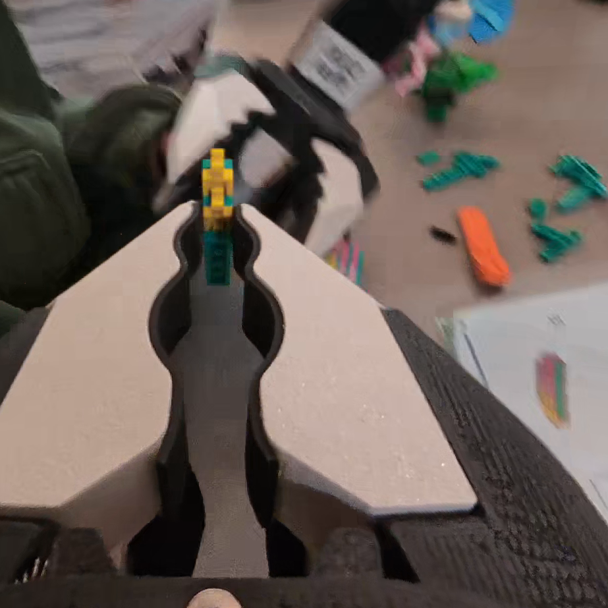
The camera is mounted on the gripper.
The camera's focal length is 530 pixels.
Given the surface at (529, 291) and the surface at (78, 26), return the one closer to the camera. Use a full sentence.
Measured from the camera, the closer of the surface at (529, 291) and the surface at (78, 26) is the surface at (529, 291).
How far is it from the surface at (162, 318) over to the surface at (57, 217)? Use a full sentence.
As the crow flies, the surface at (162, 318) to the surface at (57, 217) is 7.4 in.
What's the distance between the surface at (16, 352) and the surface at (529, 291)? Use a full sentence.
The actual distance between the surface at (16, 352) and the surface at (529, 291) is close to 12.5 in.
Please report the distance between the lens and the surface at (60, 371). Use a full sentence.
The surface at (60, 371) has a depth from the camera of 3.1 in.
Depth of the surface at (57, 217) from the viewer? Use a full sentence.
The picture puts the surface at (57, 217) at a depth of 9.8 in.
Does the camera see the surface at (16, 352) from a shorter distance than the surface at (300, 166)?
yes
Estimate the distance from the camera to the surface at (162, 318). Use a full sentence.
The picture puts the surface at (162, 318) at a depth of 3.7 in.
